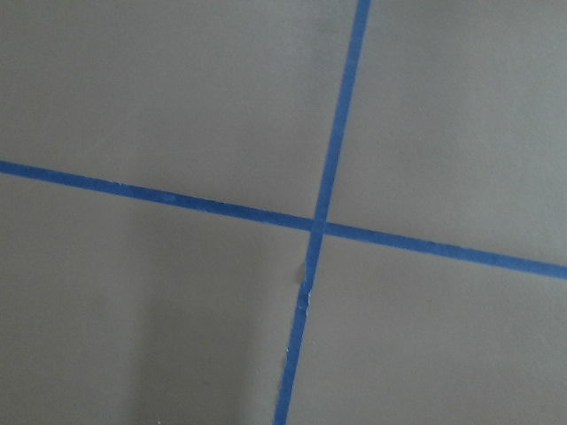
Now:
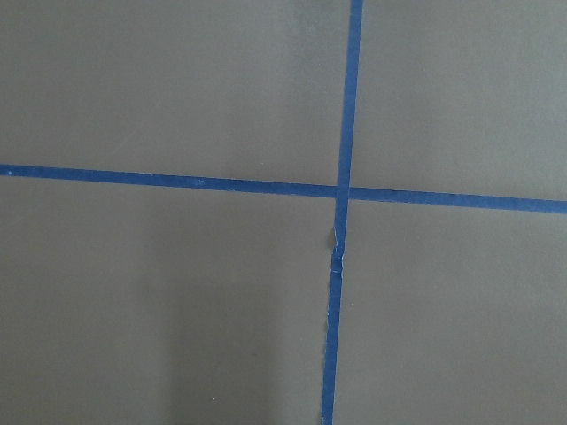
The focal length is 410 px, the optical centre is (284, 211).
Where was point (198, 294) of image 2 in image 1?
[155, 314]
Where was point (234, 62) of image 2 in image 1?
[221, 75]
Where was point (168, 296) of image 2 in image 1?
[124, 312]
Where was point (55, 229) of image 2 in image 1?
[13, 228]
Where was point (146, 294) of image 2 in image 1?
[101, 308]
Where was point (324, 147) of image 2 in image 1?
[305, 177]
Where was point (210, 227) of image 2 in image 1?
[176, 245]
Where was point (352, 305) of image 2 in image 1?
[313, 344]
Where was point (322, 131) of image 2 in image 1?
[304, 160]
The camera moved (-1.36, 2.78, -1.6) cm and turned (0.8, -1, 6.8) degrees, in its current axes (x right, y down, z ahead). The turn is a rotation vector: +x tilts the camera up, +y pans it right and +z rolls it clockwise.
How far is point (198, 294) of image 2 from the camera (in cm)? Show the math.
Match in image 1: (155, 314)
Lens distortion: small
Corrected for the turn = (155, 314) rotated by (-0.8, 1, -6.8) degrees = (176, 334)
Parallax in y = 334 - 294 = 40 px
Pixels from centre = 334 - 211 = 123 px
Depth = (focal length * move down - pixels from centre * move ahead) / parallax = (410 * 2.78 - 123 * (-1.6)) / 40 = (1139.8 - (-196.8)) / 40 = 1336.6 / 40 = 33.4 cm
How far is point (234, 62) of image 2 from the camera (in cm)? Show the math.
Match in image 1: (221, 75)
Lens distortion: small
Corrected for the turn = (221, 75) rotated by (-0.8, 1, -6.8) degrees = (213, 90)
Parallax in y = 90 - 62 = 28 px
Pixels from centre = 90 - 211 = -121 px
Depth = (focal length * move down - pixels from centre * move ahead) / parallax = (410 * 2.78 - (-121) * (-1.6)) / 28 = (1139.8 - 193.6) / 28 = 946.2 / 28 = 33.8 cm
